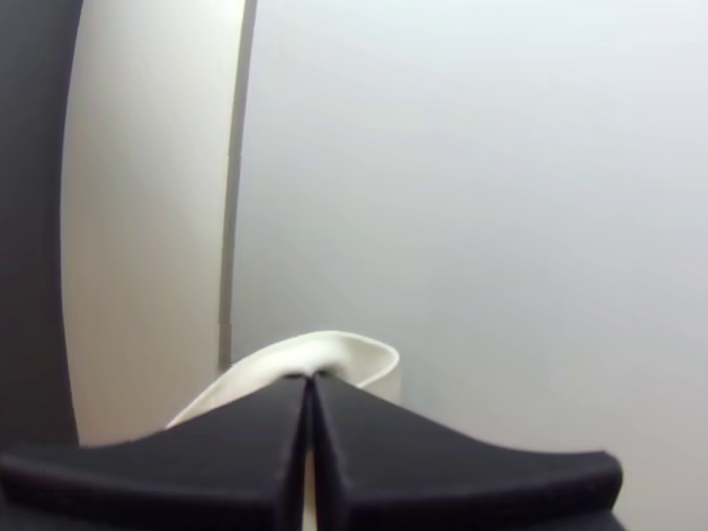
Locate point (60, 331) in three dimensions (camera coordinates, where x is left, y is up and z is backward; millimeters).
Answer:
(758, -173, -993)

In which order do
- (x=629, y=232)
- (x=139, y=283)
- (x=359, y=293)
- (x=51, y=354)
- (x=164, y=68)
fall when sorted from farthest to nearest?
(x=51, y=354), (x=139, y=283), (x=164, y=68), (x=359, y=293), (x=629, y=232)

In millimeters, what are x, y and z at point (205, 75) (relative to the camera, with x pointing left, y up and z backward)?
(252, 332, -706)

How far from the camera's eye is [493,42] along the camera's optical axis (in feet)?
1.68

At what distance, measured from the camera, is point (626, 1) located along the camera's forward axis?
42.7 centimetres

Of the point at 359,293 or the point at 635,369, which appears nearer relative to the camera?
the point at 635,369

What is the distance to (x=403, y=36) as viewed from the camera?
22.08 inches

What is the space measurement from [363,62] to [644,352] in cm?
53.6

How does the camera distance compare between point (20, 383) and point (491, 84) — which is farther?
point (20, 383)

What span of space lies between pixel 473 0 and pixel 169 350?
795 mm

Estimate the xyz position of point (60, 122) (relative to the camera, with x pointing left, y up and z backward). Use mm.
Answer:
(706, 355, -896)

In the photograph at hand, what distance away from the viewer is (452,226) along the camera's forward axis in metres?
0.57

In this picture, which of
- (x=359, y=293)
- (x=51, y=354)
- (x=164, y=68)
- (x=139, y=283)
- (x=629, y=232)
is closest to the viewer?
(x=629, y=232)

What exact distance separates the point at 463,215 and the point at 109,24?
2.867ft

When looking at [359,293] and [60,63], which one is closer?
[359,293]

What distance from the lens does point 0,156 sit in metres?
0.78

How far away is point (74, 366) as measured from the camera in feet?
3.30

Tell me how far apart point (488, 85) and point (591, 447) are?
49.1 centimetres

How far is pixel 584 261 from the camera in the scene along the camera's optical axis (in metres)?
0.50

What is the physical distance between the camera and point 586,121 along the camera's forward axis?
0.48 metres

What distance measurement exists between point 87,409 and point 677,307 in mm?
1273

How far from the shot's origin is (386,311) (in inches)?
24.45

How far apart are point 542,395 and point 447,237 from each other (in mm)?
242
